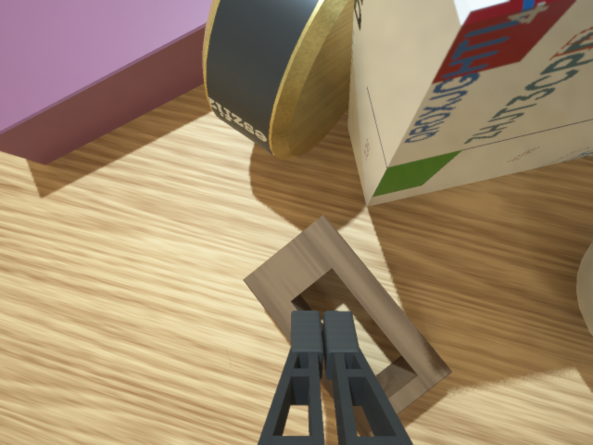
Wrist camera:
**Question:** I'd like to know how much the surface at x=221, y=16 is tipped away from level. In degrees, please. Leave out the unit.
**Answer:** 36

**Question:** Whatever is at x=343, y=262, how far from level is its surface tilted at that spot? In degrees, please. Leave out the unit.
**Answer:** 0

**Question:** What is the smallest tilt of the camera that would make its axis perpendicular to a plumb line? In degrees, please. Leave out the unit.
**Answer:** 82

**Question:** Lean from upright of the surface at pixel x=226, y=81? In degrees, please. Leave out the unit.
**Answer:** 33

